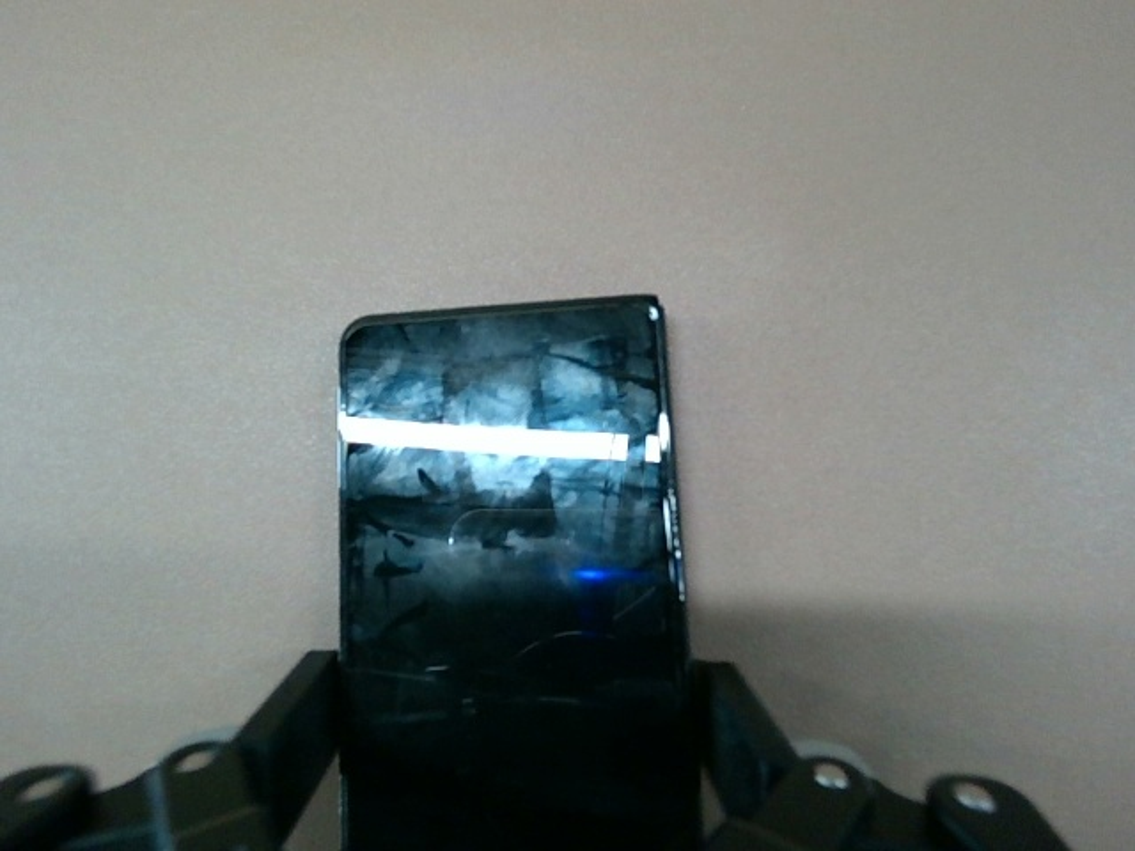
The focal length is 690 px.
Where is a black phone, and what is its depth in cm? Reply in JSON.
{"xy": [515, 655], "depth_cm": 13.8}
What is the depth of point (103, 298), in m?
0.167
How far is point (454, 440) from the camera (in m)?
0.145
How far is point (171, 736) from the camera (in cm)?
15.2
